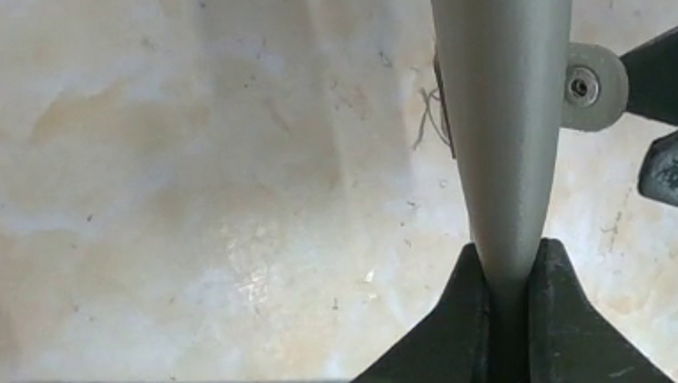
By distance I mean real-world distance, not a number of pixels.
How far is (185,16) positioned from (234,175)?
0.043 metres

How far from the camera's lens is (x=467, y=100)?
11.1 centimetres

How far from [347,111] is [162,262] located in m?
0.066

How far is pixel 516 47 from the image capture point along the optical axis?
0.106m

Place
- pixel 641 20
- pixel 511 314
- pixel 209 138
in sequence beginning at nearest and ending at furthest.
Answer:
pixel 511 314 → pixel 209 138 → pixel 641 20

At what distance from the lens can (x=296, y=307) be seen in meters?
0.233

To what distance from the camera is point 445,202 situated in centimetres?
25.6

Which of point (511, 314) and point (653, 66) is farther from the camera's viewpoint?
point (653, 66)

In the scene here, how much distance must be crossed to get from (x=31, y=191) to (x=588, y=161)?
192 millimetres

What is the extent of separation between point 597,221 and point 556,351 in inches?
8.81

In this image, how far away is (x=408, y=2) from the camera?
23.8 centimetres

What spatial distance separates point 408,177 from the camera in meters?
0.247

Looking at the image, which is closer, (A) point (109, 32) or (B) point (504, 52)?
(B) point (504, 52)

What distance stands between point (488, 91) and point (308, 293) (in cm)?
13.7

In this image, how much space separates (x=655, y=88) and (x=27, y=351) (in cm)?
17.6

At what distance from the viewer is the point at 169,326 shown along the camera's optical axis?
21.5cm

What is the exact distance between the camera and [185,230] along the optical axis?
0.213 metres

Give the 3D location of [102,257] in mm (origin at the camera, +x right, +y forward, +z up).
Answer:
(-55, 204, -16)

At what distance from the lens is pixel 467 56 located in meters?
0.109

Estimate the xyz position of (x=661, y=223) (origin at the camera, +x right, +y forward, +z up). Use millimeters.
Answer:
(142, 321, -15)

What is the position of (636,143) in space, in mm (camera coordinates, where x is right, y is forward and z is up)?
(124, 305, 20)

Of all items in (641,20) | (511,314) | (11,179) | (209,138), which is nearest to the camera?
(511,314)

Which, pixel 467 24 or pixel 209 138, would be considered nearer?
pixel 467 24
